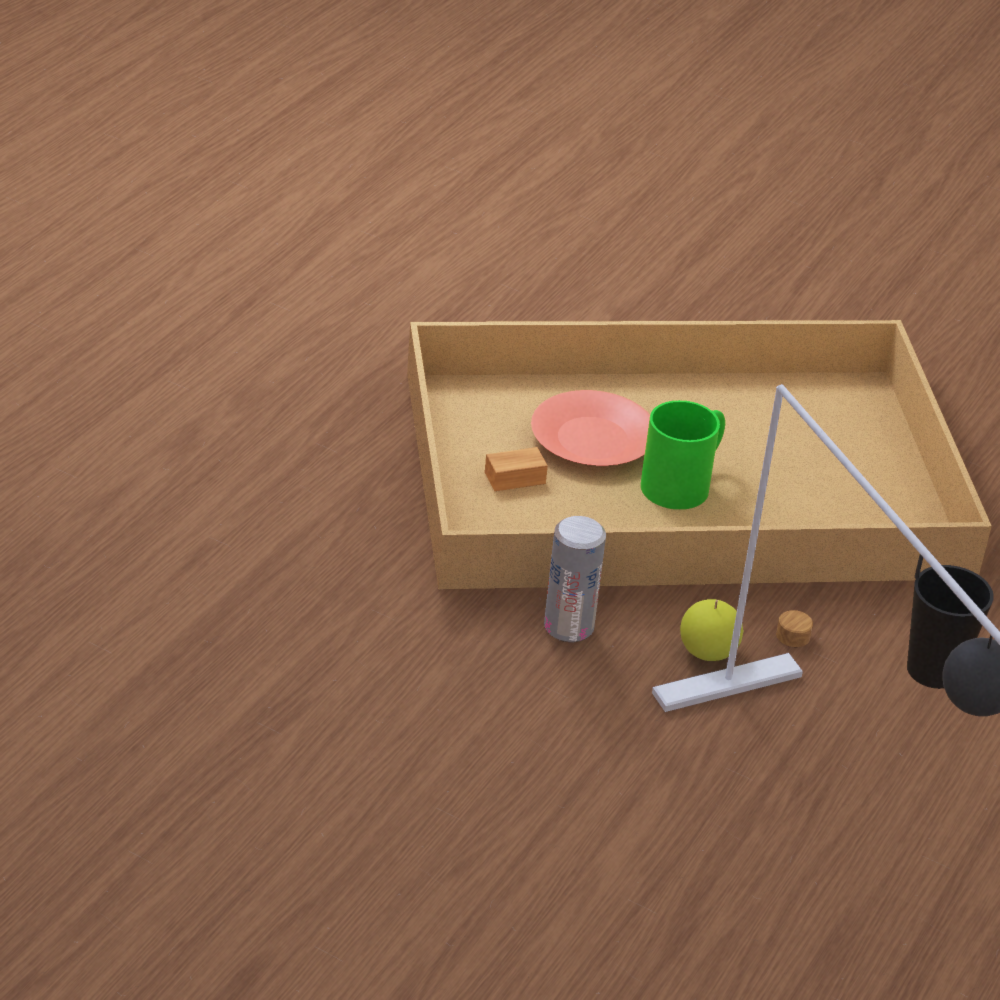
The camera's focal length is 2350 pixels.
The estimated depth of the cylinder near <794, 628> from the camera is 2.48m.
Comparing how far the plate near <592, 427> and the cup near <942, 621> are from the camera, the farther is the plate.
The depth of pixel <623, 338> minus the depth of pixel <199, 779> comes out to 0.56m.
The can near <574, 578> is at a depth of 2.41m.
Of pixel <550, 349> and pixel <817, 709>, the one with the larger depth is pixel <550, 349>.
